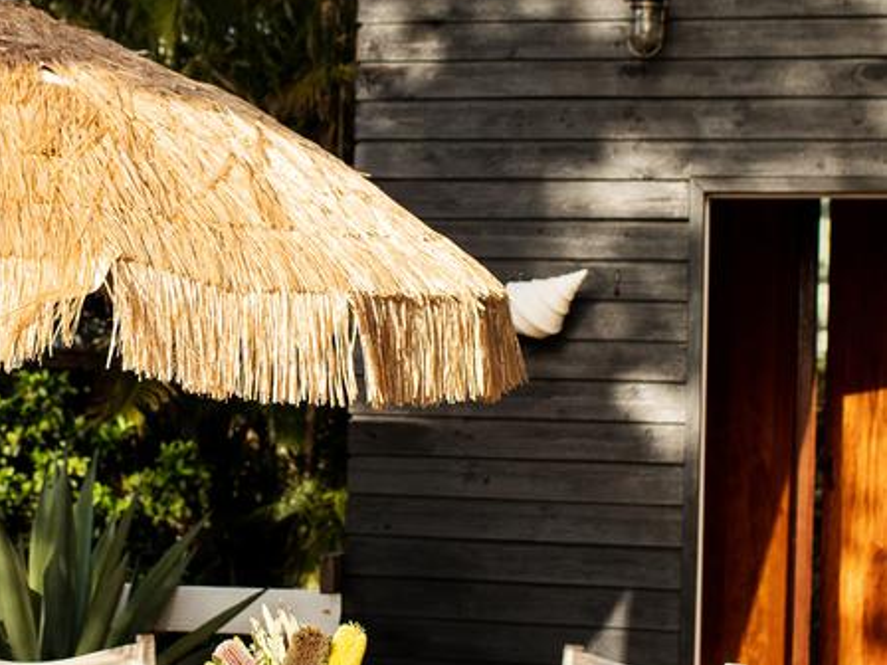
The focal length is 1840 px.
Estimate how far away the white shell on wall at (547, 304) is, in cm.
623.0
